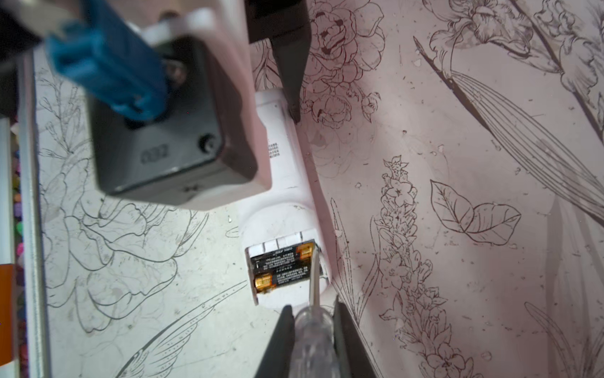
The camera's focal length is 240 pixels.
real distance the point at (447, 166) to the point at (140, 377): 26.0 cm.
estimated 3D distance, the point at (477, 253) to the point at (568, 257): 6.2 cm.
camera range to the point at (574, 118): 17.7 cm.
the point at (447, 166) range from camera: 17.9 cm.
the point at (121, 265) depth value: 18.7 cm.
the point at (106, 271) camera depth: 18.7 cm.
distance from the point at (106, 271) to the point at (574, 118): 37.3 cm.
